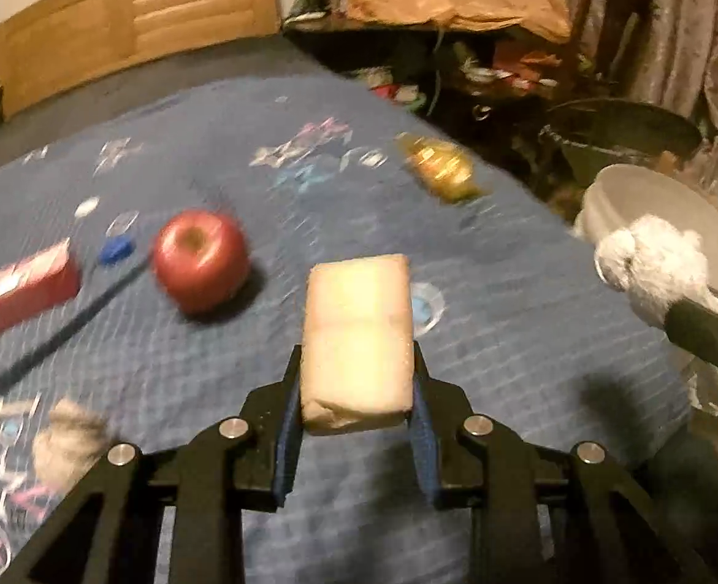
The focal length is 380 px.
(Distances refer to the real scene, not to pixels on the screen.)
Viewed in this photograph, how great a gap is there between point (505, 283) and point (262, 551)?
0.242 m

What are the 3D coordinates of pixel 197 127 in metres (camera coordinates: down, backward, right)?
(-0.291, -0.585, -0.292)

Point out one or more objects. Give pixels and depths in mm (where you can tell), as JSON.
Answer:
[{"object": "blue cap", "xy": [115, 251], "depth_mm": 322}, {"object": "gold foil wrapper", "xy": [443, 168], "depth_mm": 355}, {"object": "red apple", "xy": [201, 260], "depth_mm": 242}, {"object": "blue bedspread", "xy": [507, 352], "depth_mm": 230}, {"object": "pale tan wrapped block", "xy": [359, 334], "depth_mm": 107}, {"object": "fluffy wad", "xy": [69, 432]}]

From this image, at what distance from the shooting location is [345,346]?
0.344ft

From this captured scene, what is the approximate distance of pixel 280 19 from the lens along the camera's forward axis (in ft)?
4.793

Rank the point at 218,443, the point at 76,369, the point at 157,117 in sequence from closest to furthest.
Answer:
the point at 218,443
the point at 76,369
the point at 157,117

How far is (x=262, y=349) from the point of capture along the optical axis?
9.70 inches

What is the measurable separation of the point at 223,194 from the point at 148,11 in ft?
5.281

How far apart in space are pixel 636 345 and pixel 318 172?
368mm

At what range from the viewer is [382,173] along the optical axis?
0.404m

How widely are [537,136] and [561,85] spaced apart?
0.897 ft

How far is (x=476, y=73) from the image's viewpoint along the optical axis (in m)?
1.029

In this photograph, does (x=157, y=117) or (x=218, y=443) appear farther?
(x=157, y=117)

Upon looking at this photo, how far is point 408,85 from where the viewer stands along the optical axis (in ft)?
4.272

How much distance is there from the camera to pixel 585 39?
947mm

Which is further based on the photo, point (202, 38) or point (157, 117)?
point (202, 38)

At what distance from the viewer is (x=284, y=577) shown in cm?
14.3

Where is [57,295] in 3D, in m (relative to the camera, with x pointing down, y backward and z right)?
(0.009, -0.277, -0.289)
